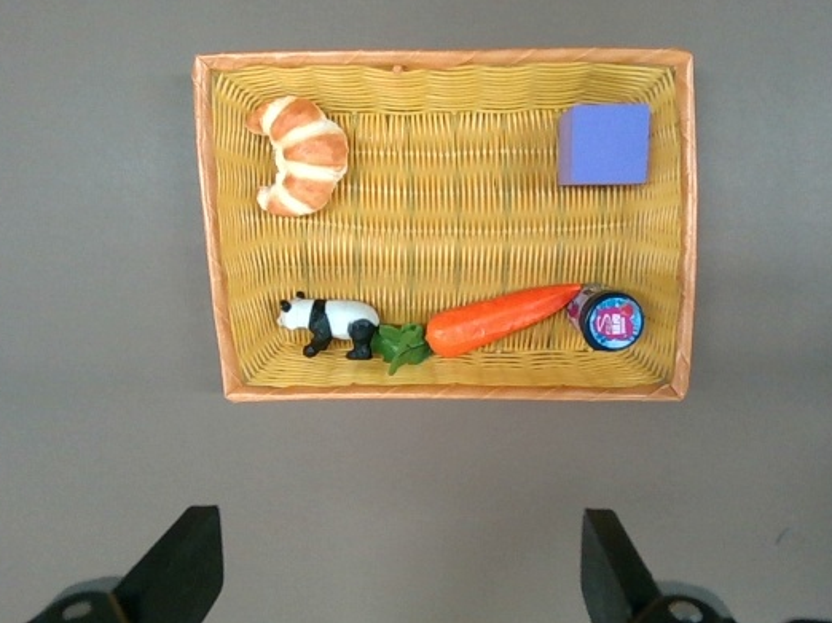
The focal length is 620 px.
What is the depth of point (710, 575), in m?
0.61
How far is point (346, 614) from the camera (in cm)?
62.0
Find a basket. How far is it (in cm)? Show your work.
Position in the image: (447, 214)
Edges: (206, 226), (696, 224)
Span in pixels = √((696 - 206)² + (226 - 224)²) = 490 px
Actual span ≈ 39.6 cm
Distance = focal length · actual span / span in pixels = 620 · 39.6 / 490 = 50.1 cm
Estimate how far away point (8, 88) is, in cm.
54.7
